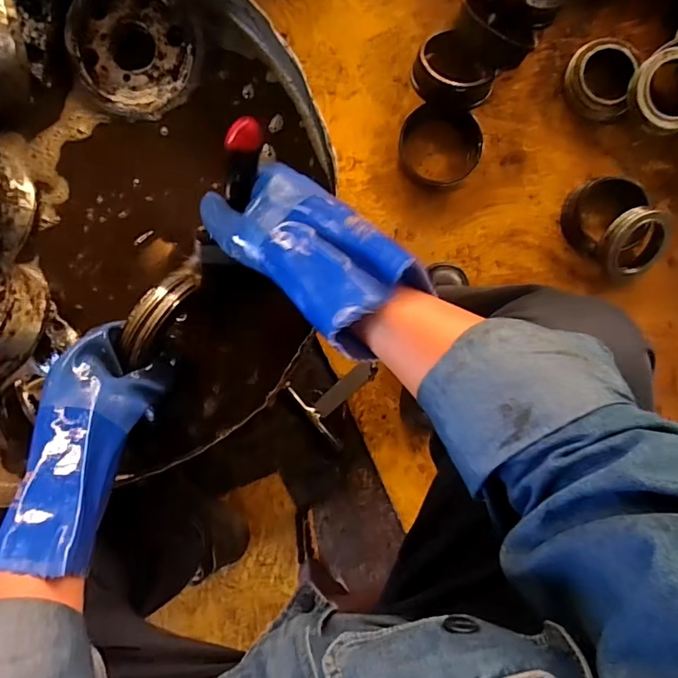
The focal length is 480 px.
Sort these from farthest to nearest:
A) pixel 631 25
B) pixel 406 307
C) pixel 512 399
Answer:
pixel 631 25
pixel 406 307
pixel 512 399

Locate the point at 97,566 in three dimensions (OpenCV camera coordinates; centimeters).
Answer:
(-22.9, 21.6, 45.6)

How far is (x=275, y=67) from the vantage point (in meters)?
0.479

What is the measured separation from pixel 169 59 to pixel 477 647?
53.6 cm

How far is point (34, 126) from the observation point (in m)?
0.471

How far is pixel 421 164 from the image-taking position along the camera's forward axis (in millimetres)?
751

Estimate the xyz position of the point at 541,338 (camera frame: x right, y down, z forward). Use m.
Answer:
(0.115, 0.000, 0.273)

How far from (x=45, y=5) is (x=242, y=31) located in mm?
188

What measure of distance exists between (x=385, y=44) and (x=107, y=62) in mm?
451

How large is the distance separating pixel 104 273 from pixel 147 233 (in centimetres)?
5.8

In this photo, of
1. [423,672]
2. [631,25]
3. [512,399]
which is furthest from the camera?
[631,25]

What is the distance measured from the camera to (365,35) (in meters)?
0.747

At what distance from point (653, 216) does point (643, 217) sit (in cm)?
1.5

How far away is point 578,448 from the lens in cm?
23.3

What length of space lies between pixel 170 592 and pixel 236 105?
0.563 meters

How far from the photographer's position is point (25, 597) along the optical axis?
1.030ft

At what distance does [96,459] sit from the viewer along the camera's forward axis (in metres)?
0.369

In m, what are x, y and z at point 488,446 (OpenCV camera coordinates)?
(0.081, 0.059, 0.262)

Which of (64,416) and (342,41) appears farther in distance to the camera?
(342,41)

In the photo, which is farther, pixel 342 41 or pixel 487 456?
pixel 342 41

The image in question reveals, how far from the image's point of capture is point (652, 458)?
212 mm

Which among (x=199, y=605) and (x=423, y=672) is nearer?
(x=423, y=672)

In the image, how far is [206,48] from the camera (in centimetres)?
47.2
